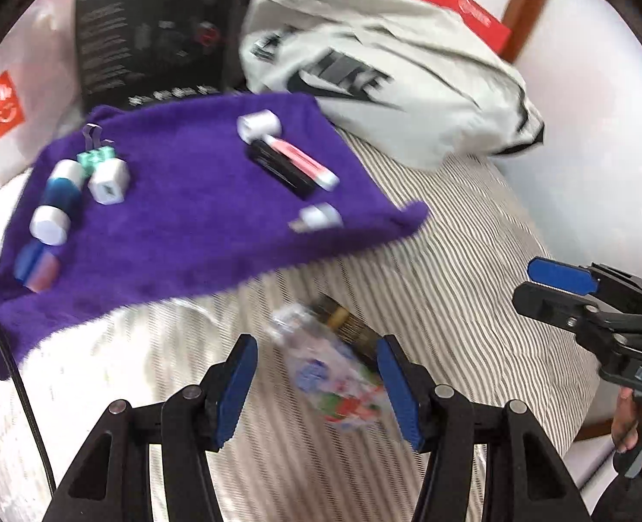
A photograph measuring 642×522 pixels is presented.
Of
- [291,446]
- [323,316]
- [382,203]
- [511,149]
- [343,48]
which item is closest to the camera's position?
[291,446]

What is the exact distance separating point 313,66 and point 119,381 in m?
0.348

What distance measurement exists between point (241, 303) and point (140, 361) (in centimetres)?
8.1

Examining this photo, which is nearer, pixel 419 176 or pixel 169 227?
pixel 169 227

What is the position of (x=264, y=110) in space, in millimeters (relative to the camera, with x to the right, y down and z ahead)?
(-63, -172, 263)

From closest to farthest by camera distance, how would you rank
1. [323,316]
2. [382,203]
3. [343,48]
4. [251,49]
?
[323,316] → [382,203] → [343,48] → [251,49]

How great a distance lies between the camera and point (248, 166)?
0.761ft

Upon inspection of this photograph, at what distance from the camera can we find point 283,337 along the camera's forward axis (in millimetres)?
166

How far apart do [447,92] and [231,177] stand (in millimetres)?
240

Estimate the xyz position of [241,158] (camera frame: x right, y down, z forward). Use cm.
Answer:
(-7.6, -9.9, 23.6)

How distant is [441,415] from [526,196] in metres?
0.669

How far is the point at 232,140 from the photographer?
0.248 metres

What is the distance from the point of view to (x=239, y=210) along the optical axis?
0.669 ft

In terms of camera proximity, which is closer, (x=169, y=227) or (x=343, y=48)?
(x=169, y=227)

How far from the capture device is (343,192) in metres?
0.231

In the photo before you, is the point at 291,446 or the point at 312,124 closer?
the point at 291,446

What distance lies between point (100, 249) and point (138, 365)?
0.321 feet

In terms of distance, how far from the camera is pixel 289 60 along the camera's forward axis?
252 millimetres

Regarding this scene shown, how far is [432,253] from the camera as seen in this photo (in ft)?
0.783

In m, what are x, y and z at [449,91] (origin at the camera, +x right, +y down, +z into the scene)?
(0.138, -0.183, 0.217)

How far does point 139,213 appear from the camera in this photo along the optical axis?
179 mm

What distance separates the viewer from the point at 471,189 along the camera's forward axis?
1.090ft
